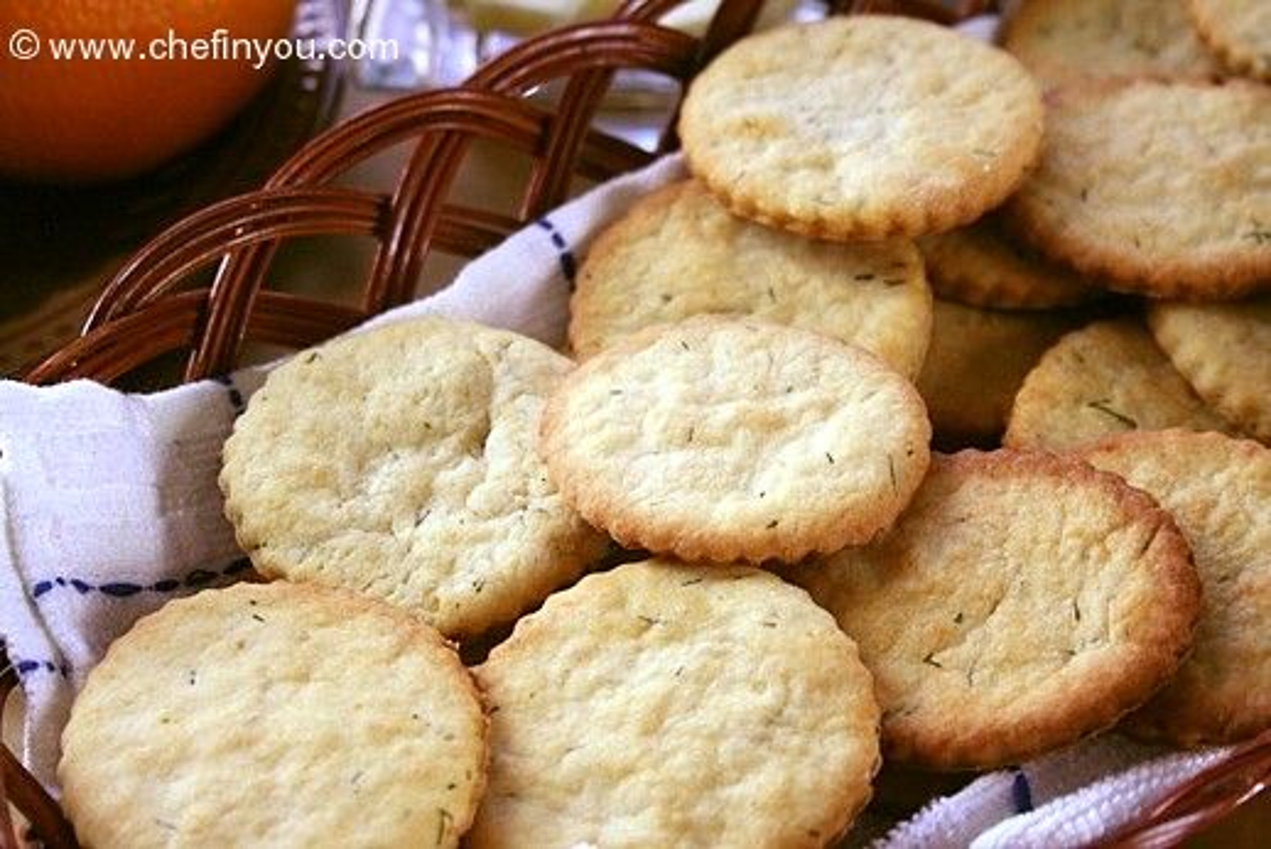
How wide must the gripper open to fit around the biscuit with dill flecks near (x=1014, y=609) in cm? 5.3 centimeters
